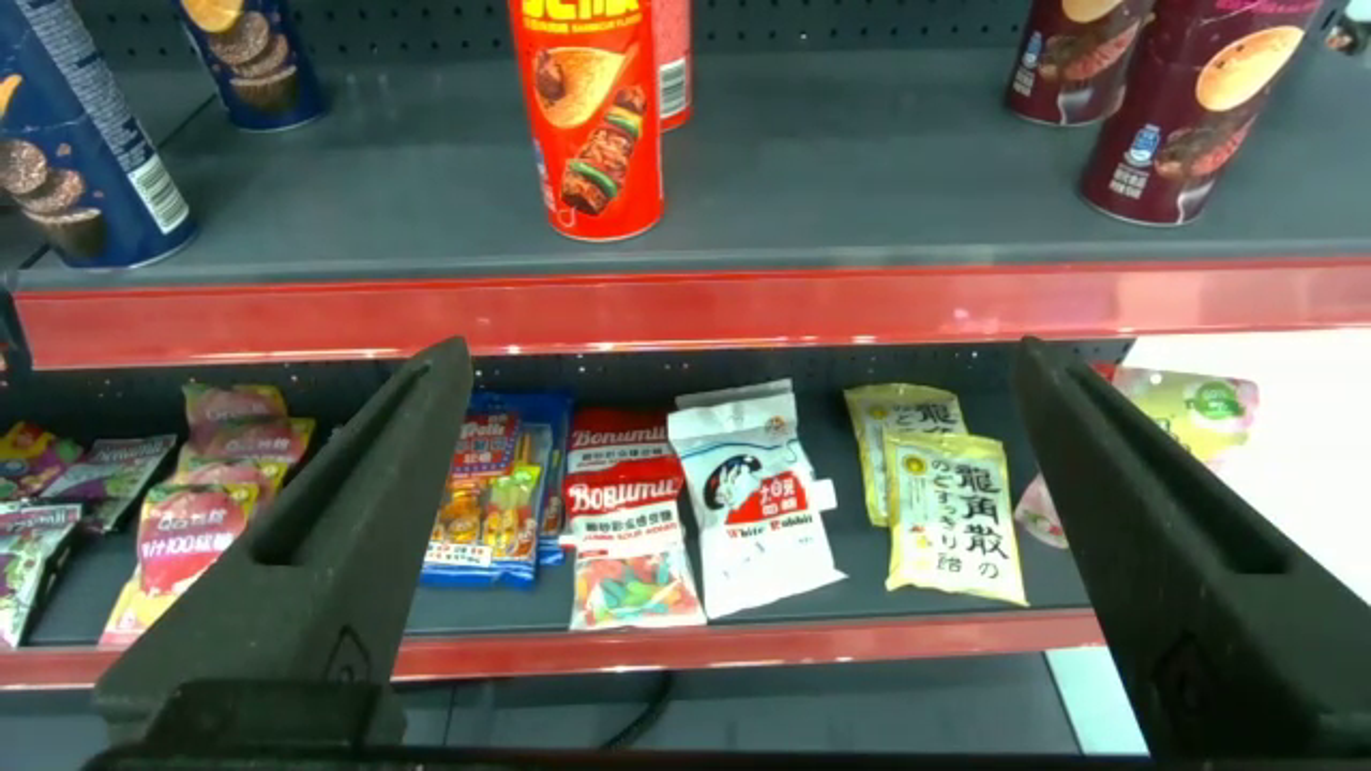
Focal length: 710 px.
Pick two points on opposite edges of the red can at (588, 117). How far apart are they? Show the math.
Actual size: about 6.3 cm
Endpoints: (531, 122), (659, 113)
Size in the image = sqrt((659 - 531)^2 + (122 - 113)^2) = 128 px
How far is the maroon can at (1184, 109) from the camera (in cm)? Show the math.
Actual size: about 6.7 cm
Endpoints: (1129, 79), (1241, 141)
Size in the image = sqrt((1241 - 1129)^2 + (141 - 79)^2) = 128 px
Depth = focal length * actual size / size in the image = 710 * 6.7 / 128 = 37.2 cm
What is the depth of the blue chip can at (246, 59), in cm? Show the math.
Actual size: about 5.9 cm
Endpoints: (213, 74), (297, 37)
Size in the image = sqrt((297 - 213)^2 + (74 - 37)^2) = 92 px
Depth = focal length * actual size / size in the image = 710 * 5.9 / 92 = 45.5 cm
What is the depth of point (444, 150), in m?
0.466
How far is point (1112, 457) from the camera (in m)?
0.100
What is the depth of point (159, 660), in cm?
6.7
